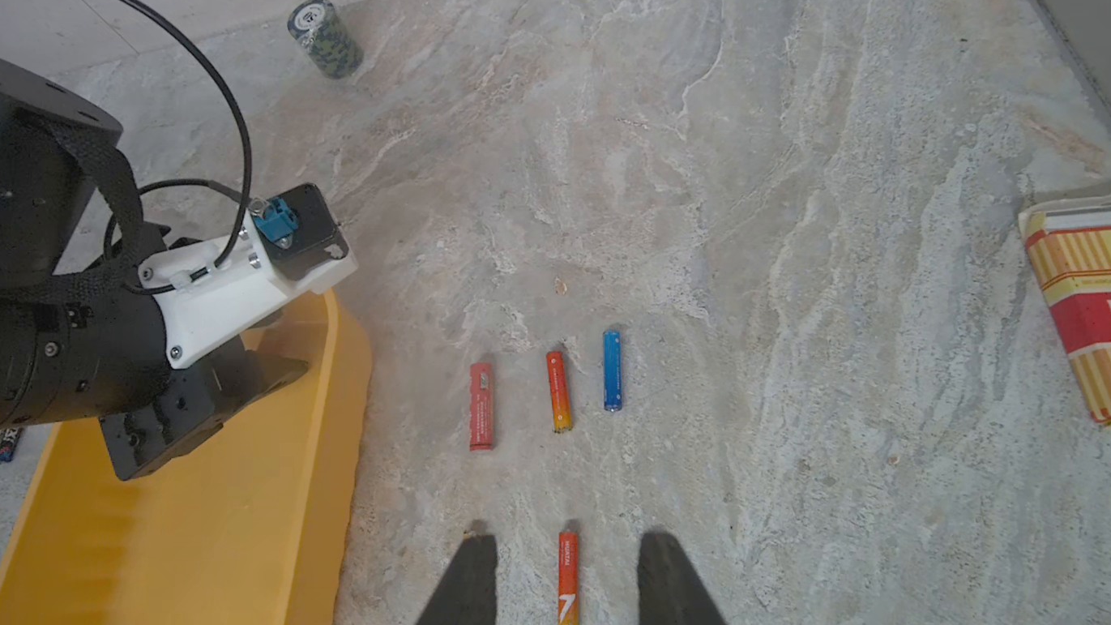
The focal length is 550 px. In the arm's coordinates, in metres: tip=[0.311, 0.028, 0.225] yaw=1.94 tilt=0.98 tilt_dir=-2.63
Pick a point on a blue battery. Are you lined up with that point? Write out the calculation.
Blue battery: at (614, 336)
Where the gripper would land, going straight down: (653, 568)
Offset right in the image: about -0.015 m
Offset up in the image: about 0.113 m
Image right, in the arm's axes = (cos(yaw), sin(yaw)) = (cos(1.94), sin(1.94)) = (-0.361, 0.933)
Image up, in the arm's axes = (-sin(yaw), cos(yaw)) = (-0.933, -0.361)
Move = offset right * image right + offset up * image up = -0.015 * (-0.361, 0.933) + 0.113 * (-0.933, -0.361) = (-0.100, -0.055) m
Target = tip + move = (0.311, 0.028) + (-0.100, -0.055) = (0.211, -0.027) m
Distance to move = sqrt((-0.100)^2 + (-0.055)^2) = 0.114 m
Lined up (within 0.02 m)? 0.114 >= 0.02, so no
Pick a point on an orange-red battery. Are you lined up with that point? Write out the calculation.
Orange-red battery: at (566, 536)
Where the gripper would land, going straight down: (653, 568)
Offset right in the image: about -0.044 m
Offset up in the image: about 0.014 m
Image right, in the arm's axes = (cos(yaw), sin(yaw)) = (cos(1.94), sin(1.94)) = (-0.361, 0.933)
Image up, in the arm's axes = (-sin(yaw), cos(yaw)) = (-0.933, -0.361)
Move = offset right * image right + offset up * image up = -0.044 * (-0.361, 0.933) + 0.014 * (-0.933, -0.361) = (0.003, -0.046) m
Target = tip + move = (0.311, 0.028) + (0.003, -0.046) = (0.314, -0.018) m
Distance to move = sqrt(0.003^2 + (-0.046)^2) = 0.046 m
Lined up (within 0.02 m)? 0.046 >= 0.02, so no
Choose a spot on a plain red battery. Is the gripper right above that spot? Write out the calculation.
Plain red battery: at (484, 367)
Where the gripper would land, going straight down: (653, 568)
Offset right in the image: about -0.095 m
Offset up in the image: about 0.099 m
Image right, in the arm's axes = (cos(yaw), sin(yaw)) = (cos(1.94), sin(1.94)) = (-0.361, 0.933)
Image up, in the arm's axes = (-sin(yaw), cos(yaw)) = (-0.933, -0.361)
Move = offset right * image right + offset up * image up = -0.095 * (-0.361, 0.933) + 0.099 * (-0.933, -0.361) = (-0.058, -0.124) m
Target = tip + move = (0.311, 0.028) + (-0.058, -0.124) = (0.253, -0.096) m
Distance to move = sqrt((-0.058)^2 + (-0.124)^2) = 0.137 m
Lined up (within 0.02 m)? 0.137 >= 0.02, so no
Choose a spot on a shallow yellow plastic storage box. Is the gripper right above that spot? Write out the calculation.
Shallow yellow plastic storage box: at (165, 580)
Where the gripper would land, going straight down: (653, 568)
Offset right in the image: about -0.291 m
Offset up in the image: about -0.009 m
Image right, in the arm's axes = (cos(yaw), sin(yaw)) = (cos(1.94), sin(1.94)) = (-0.361, 0.933)
Image up, in the arm's axes = (-sin(yaw), cos(yaw)) = (-0.933, -0.361)
Move = offset right * image right + offset up * image up = -0.291 * (-0.361, 0.933) + (-0.009) * (-0.933, -0.361) = (0.113, -0.268) m
Target = tip + move = (0.311, 0.028) + (0.113, -0.268) = (0.424, -0.240) m
Distance to move = sqrt(0.113^2 + (-0.268)^2) = 0.291 m
Lined up (within 0.02 m)? 0.291 >= 0.02, so no
